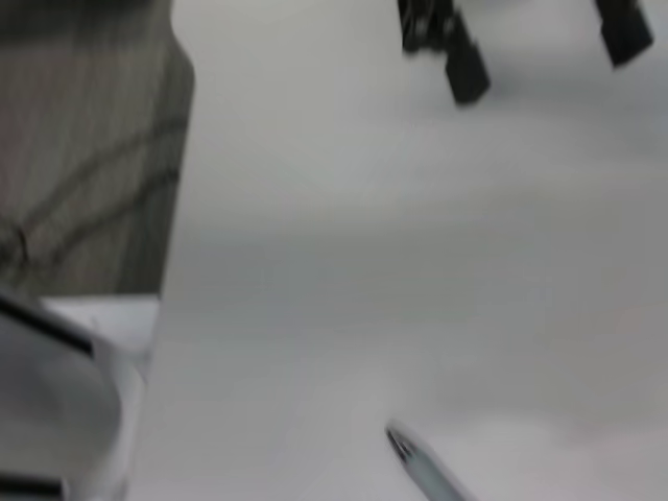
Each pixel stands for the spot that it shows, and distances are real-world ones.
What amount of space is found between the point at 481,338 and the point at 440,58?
161mm

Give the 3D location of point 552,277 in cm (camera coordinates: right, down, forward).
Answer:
(9.7, 1.1, 29.2)

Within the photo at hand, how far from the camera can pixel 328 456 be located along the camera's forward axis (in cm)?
27.5

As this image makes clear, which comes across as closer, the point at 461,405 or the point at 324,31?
the point at 461,405

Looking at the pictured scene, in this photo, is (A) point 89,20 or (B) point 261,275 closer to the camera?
(B) point 261,275

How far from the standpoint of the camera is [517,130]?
0.327 m

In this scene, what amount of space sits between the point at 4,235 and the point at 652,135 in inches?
45.70

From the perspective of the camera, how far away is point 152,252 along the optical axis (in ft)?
3.640

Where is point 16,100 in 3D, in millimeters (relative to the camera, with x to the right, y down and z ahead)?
(-663, -310, 1305)

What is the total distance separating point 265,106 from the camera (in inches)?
14.17

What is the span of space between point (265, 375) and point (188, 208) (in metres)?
0.104

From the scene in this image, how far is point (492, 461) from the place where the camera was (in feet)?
0.865

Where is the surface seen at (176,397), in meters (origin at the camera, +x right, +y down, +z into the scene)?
(-0.077, 0.068, 0.297)

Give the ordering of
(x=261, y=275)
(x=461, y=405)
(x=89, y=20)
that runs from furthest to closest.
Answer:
(x=89, y=20), (x=261, y=275), (x=461, y=405)

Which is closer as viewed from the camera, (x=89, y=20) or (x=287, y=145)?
(x=287, y=145)

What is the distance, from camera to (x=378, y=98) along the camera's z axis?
350 millimetres

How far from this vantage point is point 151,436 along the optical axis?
0.291 metres

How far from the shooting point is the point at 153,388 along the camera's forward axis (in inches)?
11.85

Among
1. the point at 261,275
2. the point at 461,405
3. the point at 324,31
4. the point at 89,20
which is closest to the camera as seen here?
the point at 461,405

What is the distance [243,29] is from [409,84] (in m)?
0.112

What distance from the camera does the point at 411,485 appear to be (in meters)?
0.265

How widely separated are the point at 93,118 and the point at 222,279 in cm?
106.1

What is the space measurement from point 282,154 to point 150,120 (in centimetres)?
96.2
